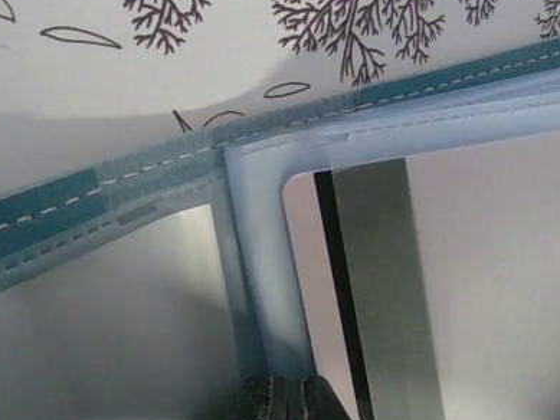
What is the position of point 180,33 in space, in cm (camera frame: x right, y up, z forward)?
(-1.4, 2.4, 8.5)

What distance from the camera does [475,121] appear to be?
0.09 metres

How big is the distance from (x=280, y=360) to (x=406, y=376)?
20 mm

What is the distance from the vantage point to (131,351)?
0.09 metres

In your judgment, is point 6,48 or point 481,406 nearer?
point 6,48

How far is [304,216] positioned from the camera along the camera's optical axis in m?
0.09

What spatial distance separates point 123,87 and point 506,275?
6.4 centimetres

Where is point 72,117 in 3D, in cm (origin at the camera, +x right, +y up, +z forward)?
(-2.7, 1.2, 8.1)

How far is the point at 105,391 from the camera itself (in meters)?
0.08

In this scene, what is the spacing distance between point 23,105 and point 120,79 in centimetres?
1.3

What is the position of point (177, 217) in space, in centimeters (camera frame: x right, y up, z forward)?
(-1.4, -0.1, 8.6)

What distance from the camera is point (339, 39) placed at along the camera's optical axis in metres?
0.10

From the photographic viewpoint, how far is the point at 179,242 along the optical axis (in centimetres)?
8.7

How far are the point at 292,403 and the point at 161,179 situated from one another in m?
0.04

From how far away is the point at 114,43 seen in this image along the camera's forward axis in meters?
0.08

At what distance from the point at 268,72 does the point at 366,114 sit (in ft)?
0.05

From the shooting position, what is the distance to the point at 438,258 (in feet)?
0.31

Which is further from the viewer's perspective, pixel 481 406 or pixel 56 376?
pixel 481 406

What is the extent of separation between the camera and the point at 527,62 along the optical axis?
114 millimetres
